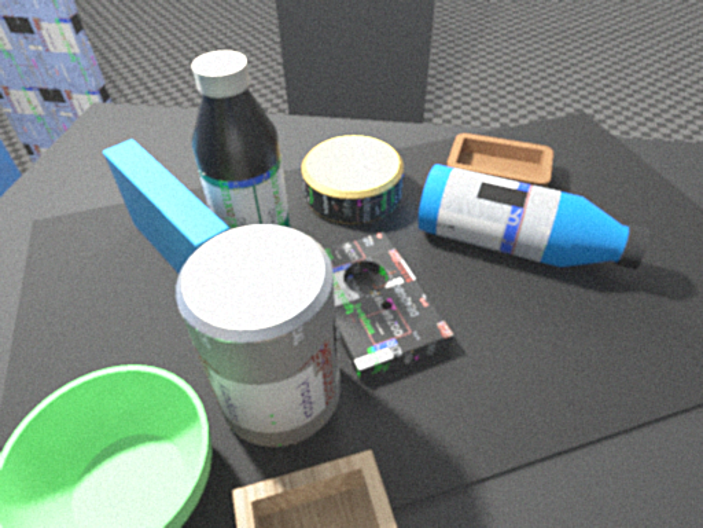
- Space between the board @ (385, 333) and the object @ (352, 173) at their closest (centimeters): 2.5
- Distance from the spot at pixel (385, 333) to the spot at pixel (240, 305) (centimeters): 13.1
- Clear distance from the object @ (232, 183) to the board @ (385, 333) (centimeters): 1.2
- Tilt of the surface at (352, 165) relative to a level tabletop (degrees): 0
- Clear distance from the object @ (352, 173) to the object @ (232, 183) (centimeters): 3.6
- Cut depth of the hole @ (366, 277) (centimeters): 1.1
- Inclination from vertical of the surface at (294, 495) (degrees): 1
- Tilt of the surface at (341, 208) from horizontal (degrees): 90
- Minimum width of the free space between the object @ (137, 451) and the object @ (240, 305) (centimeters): 0.9
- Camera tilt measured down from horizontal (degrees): 46
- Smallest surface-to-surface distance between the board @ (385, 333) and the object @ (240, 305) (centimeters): 1.1
